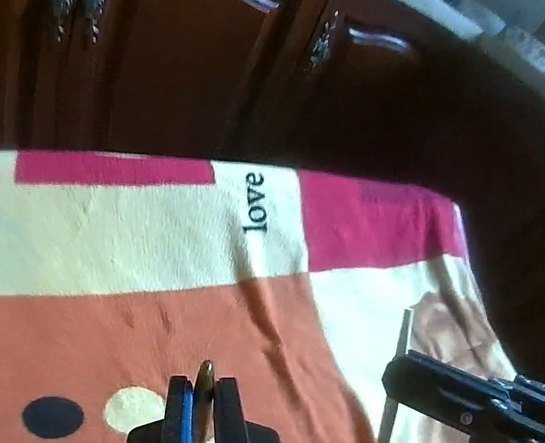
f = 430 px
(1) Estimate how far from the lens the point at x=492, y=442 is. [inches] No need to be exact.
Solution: 5 in, roughly.
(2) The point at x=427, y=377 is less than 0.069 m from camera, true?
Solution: No
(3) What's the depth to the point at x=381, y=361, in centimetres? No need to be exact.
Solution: The depth is 35 cm.
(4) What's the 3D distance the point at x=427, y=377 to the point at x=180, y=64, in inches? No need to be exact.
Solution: Roughly 26 in.
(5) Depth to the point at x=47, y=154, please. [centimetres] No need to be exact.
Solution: The depth is 30 cm.
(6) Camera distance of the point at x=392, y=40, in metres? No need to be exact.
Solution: It's about 0.80 m away.
